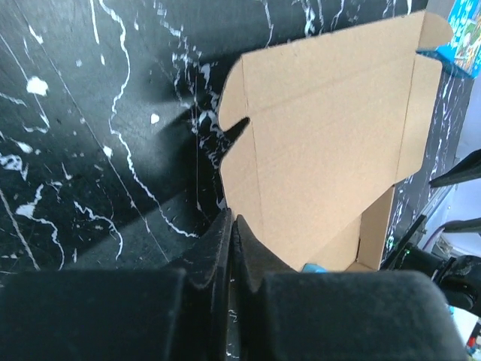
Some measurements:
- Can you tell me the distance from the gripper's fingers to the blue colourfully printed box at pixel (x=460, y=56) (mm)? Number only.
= 370
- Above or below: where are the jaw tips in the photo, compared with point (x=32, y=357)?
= above
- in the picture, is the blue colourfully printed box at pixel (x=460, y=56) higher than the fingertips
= yes
